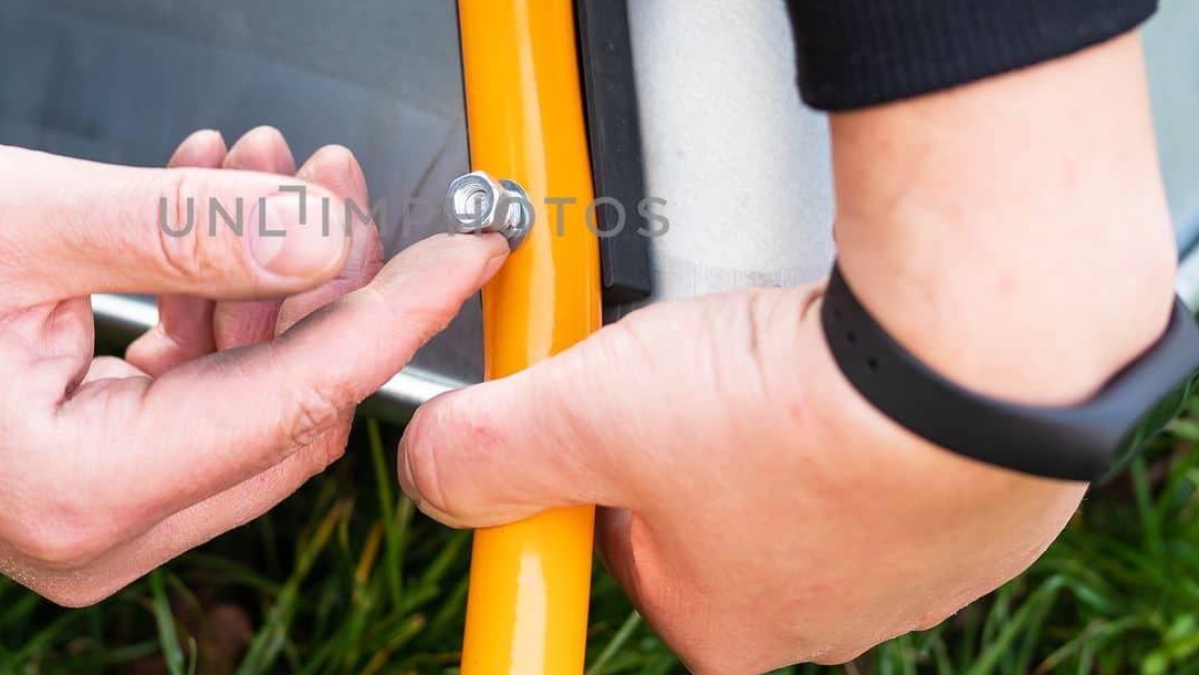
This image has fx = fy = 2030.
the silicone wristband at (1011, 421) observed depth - 35.8 cm.
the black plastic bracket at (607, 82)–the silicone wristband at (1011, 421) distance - 13.7 cm.
